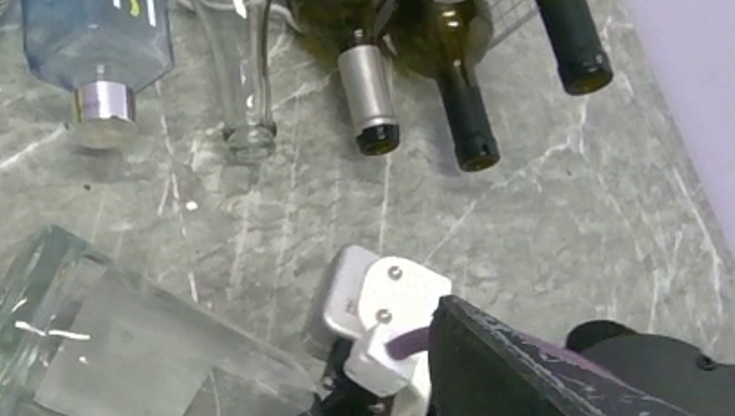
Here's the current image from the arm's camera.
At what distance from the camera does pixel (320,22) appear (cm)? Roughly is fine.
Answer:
Approximately 53 cm.
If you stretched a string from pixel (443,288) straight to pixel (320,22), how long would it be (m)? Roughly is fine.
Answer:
Approximately 0.29 m.
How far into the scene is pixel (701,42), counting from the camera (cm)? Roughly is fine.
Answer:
Approximately 90 cm.
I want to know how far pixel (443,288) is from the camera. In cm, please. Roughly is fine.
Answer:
Approximately 30 cm.
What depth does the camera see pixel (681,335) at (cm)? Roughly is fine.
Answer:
Approximately 72 cm.
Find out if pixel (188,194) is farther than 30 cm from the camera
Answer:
Yep.
